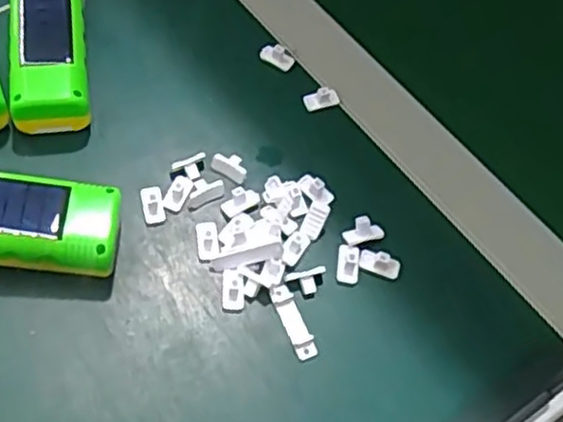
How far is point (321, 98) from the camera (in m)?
0.40
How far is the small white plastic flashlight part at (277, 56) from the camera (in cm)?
42.0
